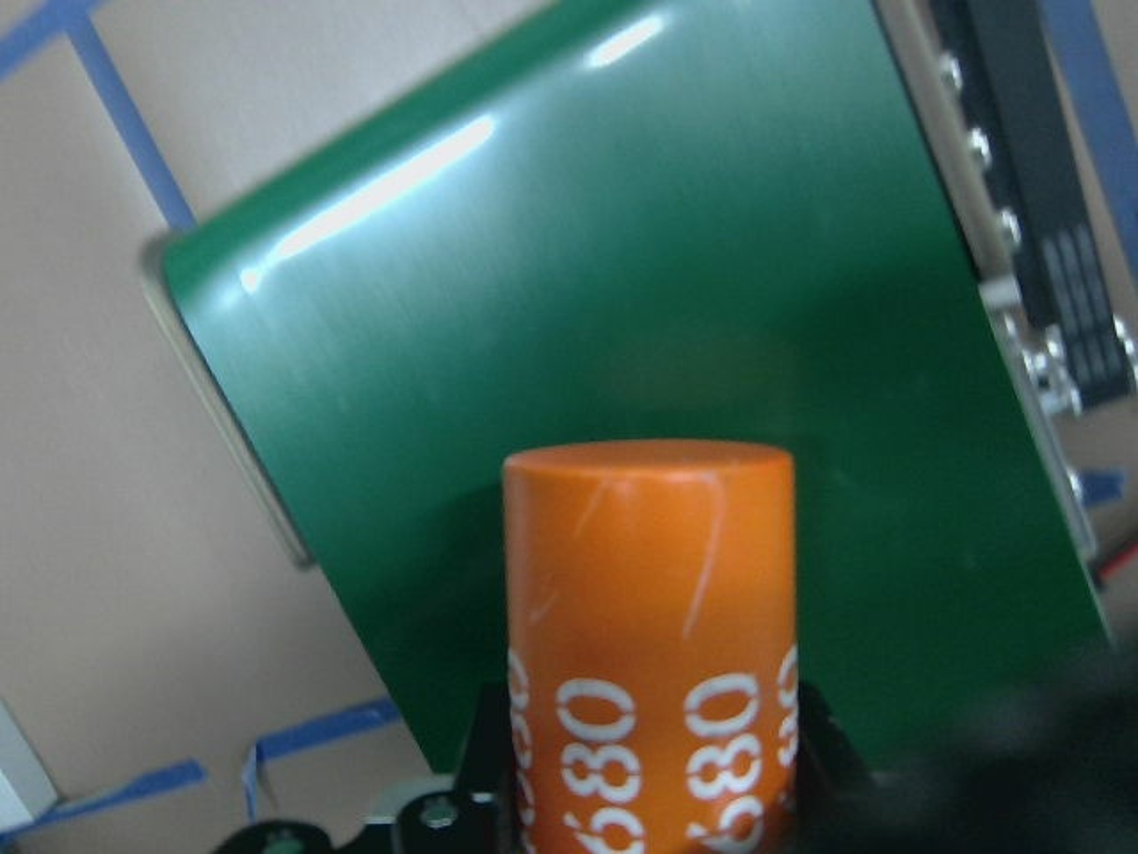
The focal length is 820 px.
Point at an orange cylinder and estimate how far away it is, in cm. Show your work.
Location: (653, 653)
Edge pixels: (511, 649), (793, 644)
Apparent span = sqrt((793 - 511)^2 + (649 - 644)^2) = 282 px
Actual span: about 4.2 cm
Depth = focal length * actual span / apparent span = 820 * 4.2 / 282 = 12.2 cm
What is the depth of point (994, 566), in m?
0.16
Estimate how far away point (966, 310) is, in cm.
14.6
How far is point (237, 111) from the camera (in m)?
0.24
